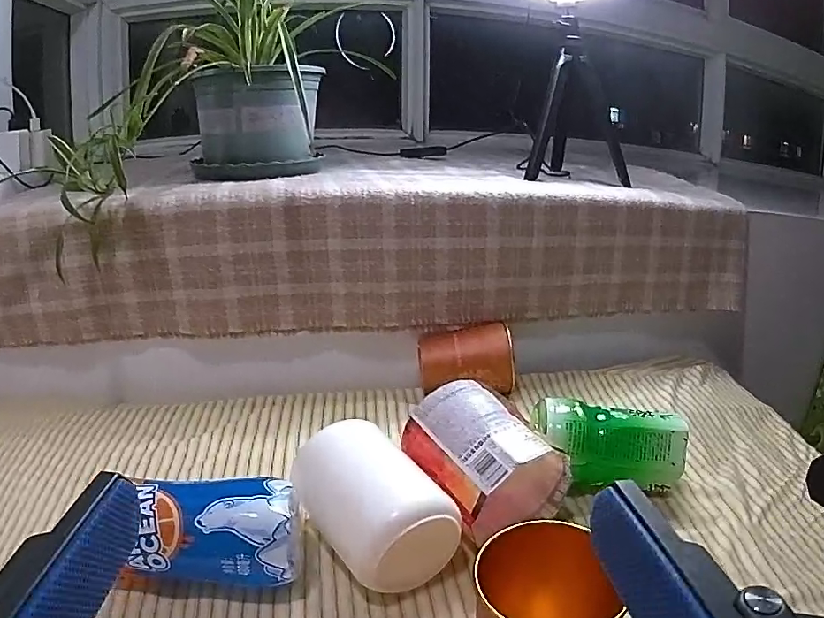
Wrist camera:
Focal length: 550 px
Input: With pixel x increasing to the right, is the image centre's x minus the brown cup at (546, 603)'s x-coordinate positive or negative?
Output: negative
Input: Would the orange metallic cup at (473, 352) take up less of the picture if it were relocated to the brown cup at (546, 603)'s position?
Output: no
Input: If you pull the brown cup at (546, 603) toward the centre of the photo, on which side of it are you, left or right?
Output: left
Input: A gripper starting at the camera moves straight at a fixed speed. Which of the orange metallic cup at (473, 352) or the white cup at (375, 507) takes more time to reach?
Output: the orange metallic cup
